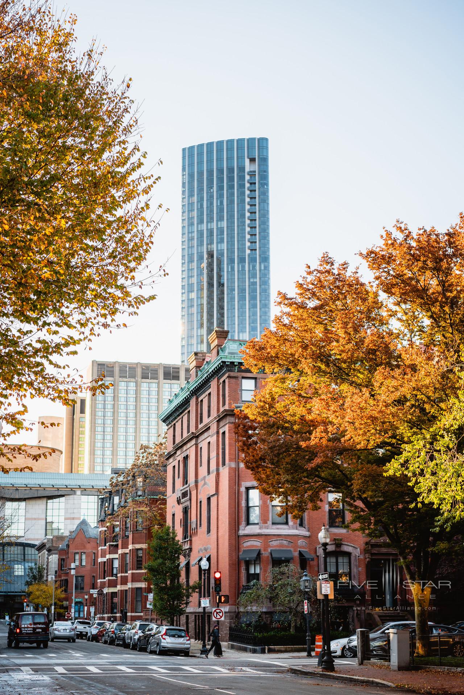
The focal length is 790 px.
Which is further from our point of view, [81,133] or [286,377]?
[286,377]

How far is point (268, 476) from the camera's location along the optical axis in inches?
1192

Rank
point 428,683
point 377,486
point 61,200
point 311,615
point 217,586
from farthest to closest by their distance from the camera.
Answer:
point 311,615, point 217,586, point 377,486, point 428,683, point 61,200

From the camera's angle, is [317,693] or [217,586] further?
[217,586]

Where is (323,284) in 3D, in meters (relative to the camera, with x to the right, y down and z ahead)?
(3.38, -2.33, 29.33)

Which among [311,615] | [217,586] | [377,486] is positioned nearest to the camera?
[377,486]

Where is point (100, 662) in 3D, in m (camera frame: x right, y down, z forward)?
(-5.52, 13.23, 33.12)

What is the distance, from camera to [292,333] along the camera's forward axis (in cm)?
2973

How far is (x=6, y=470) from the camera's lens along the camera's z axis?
1903 cm

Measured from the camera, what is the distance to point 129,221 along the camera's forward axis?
20109 mm

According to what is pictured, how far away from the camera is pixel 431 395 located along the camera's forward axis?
2414cm

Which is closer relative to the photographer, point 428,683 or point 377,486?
point 428,683

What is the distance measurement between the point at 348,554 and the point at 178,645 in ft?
53.6

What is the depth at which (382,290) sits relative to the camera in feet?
90.5

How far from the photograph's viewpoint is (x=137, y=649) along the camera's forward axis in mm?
47469

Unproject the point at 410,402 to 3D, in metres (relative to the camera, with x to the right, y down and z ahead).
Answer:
(5.49, 1.68, 24.27)

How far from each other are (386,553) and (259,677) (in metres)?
28.5

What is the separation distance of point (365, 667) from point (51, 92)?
883 inches

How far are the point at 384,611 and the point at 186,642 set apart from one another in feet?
51.7

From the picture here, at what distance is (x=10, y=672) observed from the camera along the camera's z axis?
25906 millimetres

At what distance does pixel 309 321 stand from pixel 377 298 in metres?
2.67

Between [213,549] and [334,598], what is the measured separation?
9431mm

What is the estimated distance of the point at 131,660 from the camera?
35438mm
